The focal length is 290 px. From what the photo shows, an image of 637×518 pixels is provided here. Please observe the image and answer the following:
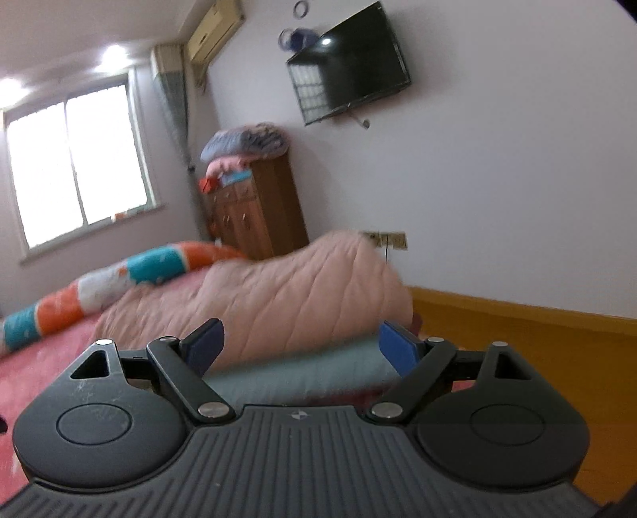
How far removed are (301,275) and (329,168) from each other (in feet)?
4.35

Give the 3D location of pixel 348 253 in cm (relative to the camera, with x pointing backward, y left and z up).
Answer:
(-34.6, -5.3, 0.1)

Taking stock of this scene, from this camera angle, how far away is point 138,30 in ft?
5.18

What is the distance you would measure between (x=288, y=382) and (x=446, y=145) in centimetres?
107.0

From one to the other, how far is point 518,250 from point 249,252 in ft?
5.43

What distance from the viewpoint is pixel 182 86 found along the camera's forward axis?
216.7 centimetres

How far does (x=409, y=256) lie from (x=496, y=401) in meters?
1.38

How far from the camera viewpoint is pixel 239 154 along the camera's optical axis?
1573 mm

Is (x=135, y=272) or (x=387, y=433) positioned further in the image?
(x=135, y=272)

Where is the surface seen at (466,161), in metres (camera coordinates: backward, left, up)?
(-0.952, -0.612, 0.349)

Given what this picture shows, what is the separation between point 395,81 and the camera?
0.95m

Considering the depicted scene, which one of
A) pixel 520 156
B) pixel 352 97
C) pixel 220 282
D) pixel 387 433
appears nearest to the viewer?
pixel 387 433

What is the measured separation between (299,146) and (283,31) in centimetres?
74.7

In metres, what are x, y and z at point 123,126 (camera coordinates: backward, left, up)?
(-2.160, 1.672, 1.176)

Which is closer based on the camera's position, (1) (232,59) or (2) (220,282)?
(2) (220,282)

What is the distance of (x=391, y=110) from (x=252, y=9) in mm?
1336

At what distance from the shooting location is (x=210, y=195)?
7.487 feet

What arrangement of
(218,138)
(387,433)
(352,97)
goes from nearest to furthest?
(387,433) → (352,97) → (218,138)

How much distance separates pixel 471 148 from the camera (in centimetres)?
91.4

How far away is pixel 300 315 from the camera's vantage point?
0.941 ft

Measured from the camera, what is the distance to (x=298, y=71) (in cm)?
131.5

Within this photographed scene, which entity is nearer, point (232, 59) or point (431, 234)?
point (431, 234)

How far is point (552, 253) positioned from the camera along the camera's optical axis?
0.78m
